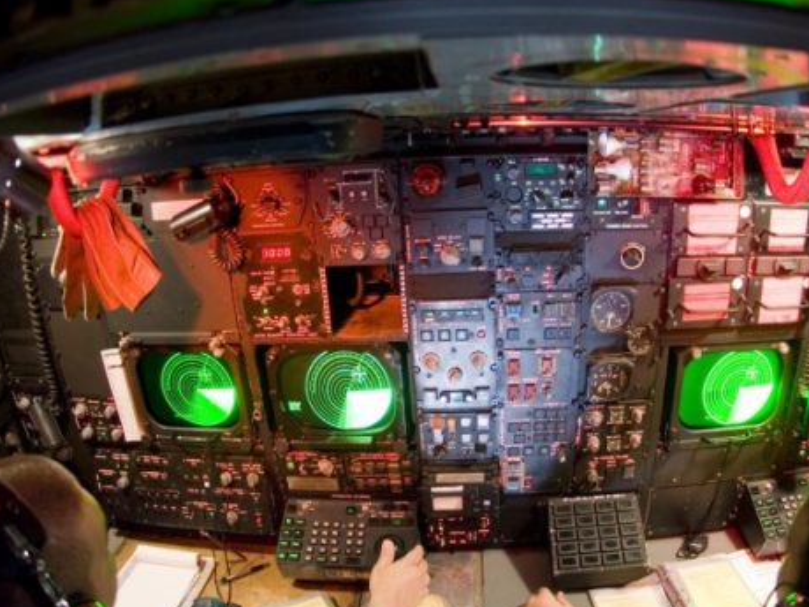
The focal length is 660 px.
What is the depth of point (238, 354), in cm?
106.6
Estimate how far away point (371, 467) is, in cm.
110.6
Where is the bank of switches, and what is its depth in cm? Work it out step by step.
Location: (342, 537)
Opposite edges: (278, 548), (415, 523)
Apparent size = √((415 - 278)² + (548 - 523)²) = 139 px
True size ≈ 22.5 cm
Depth = focal length · true size / apparent size = 660 · 22.5 / 139 = 106.8 cm
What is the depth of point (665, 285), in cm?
103.6
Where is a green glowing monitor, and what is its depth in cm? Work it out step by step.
Location: (336, 393)
Opposite edges: (278, 387), (398, 396)
Apparent size = √((398 - 278)² + (396 - 387)²) = 120 px
True size ≈ 19.6 cm
Depth = focal length · true size / apparent size = 660 · 19.6 / 120 = 107.8 cm
